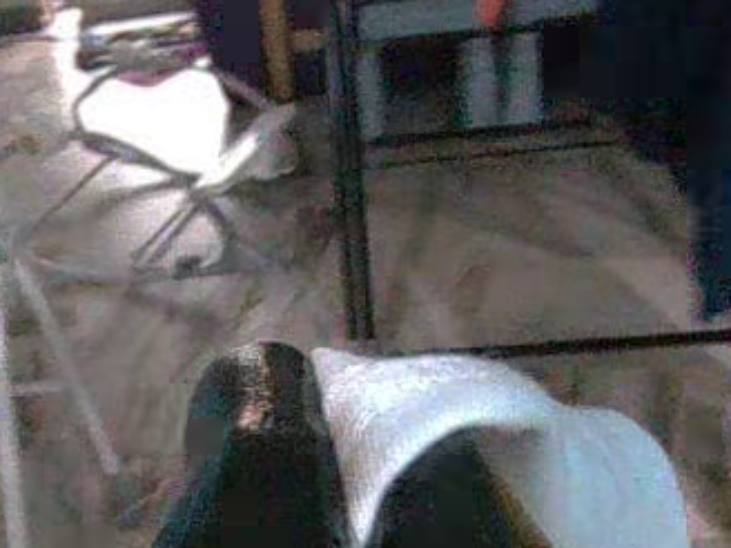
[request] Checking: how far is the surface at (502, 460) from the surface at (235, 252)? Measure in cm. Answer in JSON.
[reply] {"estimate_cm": 124.7}
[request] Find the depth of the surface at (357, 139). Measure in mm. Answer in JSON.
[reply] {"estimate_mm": 1107}
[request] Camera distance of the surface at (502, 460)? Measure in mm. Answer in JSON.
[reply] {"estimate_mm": 82}
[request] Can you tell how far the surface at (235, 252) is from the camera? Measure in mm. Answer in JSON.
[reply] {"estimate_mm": 1312}
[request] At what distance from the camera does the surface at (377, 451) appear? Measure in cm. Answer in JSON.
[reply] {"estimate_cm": 7.1}
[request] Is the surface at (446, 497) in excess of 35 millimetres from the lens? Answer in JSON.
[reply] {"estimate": true}
